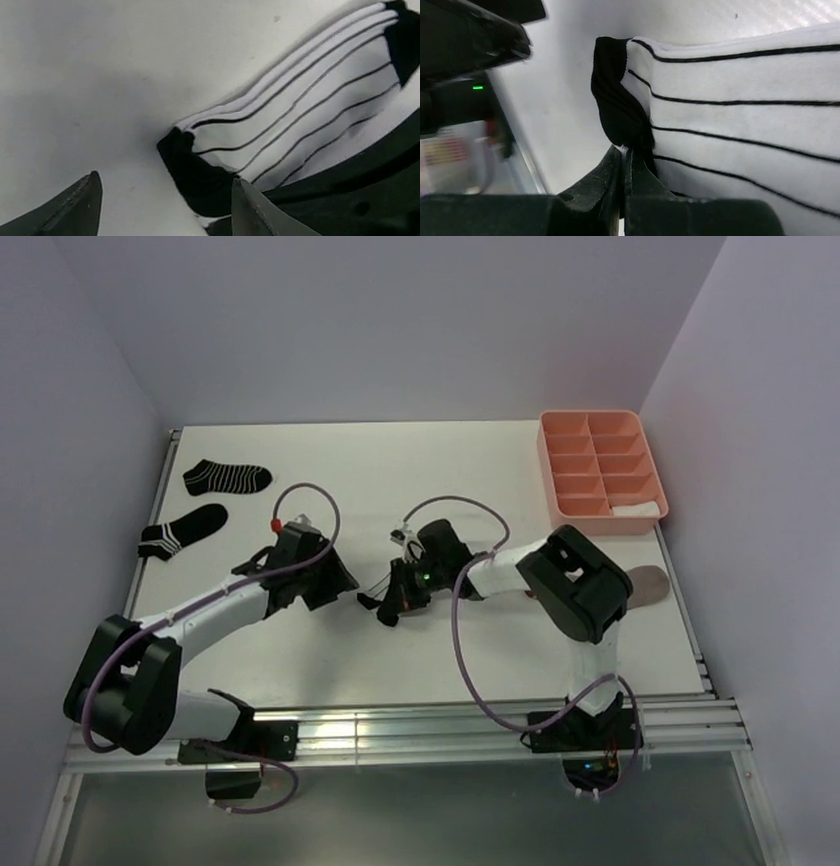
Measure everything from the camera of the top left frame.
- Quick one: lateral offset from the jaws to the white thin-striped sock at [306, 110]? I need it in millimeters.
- Close to 78 millimeters to the right.
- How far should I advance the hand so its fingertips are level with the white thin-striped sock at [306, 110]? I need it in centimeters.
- I'd say 8.2 centimeters.
